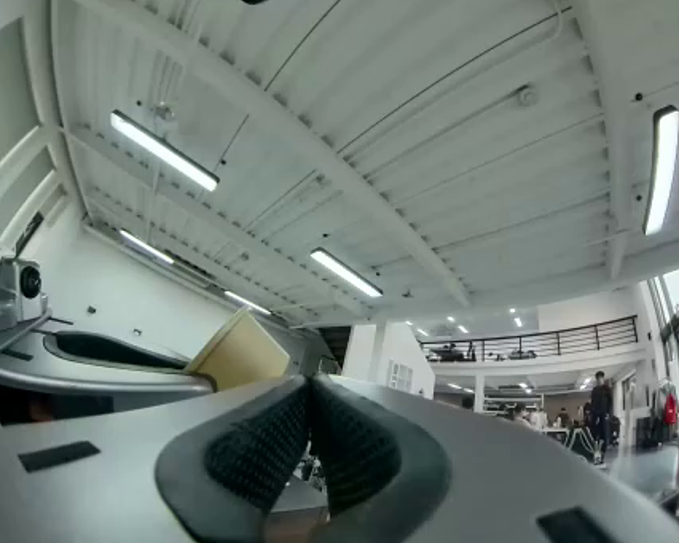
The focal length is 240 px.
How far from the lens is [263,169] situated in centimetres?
241.3

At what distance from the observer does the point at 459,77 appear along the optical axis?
127.5 cm

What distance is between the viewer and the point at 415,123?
5.463 ft

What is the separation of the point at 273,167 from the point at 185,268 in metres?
4.218

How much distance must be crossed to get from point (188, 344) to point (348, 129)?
242.48 inches

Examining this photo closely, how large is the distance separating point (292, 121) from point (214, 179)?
1048 millimetres

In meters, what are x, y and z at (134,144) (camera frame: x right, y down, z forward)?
(-2.718, -1.689, 2.278)

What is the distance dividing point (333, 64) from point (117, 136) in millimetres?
3123

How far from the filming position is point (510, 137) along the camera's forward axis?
1.556m

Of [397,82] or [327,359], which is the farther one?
[327,359]

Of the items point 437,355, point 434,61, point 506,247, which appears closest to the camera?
point 434,61

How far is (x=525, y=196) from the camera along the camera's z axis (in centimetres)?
199.6

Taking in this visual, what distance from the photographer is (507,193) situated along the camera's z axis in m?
2.028

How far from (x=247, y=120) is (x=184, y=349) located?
18.933 ft

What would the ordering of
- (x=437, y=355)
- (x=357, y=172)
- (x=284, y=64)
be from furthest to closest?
(x=437, y=355) > (x=357, y=172) > (x=284, y=64)

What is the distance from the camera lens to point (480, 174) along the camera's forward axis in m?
1.927

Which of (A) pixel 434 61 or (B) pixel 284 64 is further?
(B) pixel 284 64

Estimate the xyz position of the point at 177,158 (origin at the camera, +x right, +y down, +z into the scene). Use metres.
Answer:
(-1.616, -1.133, 1.939)

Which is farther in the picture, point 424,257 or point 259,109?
point 424,257

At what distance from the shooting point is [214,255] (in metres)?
4.712

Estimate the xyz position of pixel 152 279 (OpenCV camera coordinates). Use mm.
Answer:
(-4652, 276, 4979)

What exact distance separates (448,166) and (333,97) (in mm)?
1142

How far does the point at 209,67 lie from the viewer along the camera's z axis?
51.89 inches
